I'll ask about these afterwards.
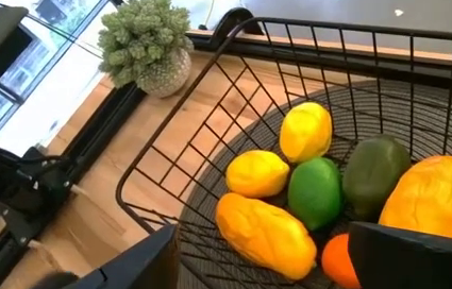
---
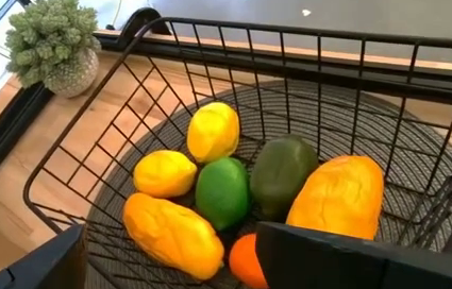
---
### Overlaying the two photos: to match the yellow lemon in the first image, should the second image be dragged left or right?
Right

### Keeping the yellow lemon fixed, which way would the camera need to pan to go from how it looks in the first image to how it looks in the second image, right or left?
Right

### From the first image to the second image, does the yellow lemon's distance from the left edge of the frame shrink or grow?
Shrink

